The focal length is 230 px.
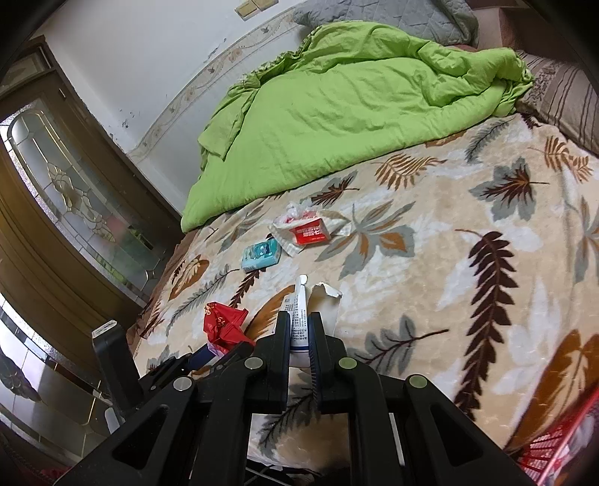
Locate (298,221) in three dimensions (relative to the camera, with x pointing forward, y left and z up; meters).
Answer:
(0.354, -0.005, 0.057)

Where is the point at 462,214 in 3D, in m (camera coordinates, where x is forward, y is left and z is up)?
(0.246, -0.224, 0.059)

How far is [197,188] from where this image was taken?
0.770 meters

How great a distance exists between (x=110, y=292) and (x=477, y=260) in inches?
46.77

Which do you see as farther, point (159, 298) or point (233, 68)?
point (233, 68)

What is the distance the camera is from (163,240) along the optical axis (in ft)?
3.702

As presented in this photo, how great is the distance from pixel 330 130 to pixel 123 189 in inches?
42.61

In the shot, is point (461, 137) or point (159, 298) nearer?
point (461, 137)

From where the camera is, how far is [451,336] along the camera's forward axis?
166 mm

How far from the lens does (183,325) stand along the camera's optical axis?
43.3 cm

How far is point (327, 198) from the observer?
0.478 meters

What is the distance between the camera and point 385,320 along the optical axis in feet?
0.723

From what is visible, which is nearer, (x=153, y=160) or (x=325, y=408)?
(x=325, y=408)

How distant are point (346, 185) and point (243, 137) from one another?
1.274ft

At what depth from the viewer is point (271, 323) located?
12.16 inches

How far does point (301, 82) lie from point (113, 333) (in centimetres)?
80.2

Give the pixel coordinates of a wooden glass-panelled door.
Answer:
[56, 194]

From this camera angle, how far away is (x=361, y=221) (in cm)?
35.6

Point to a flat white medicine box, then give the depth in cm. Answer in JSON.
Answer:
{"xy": [299, 318], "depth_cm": 11.7}
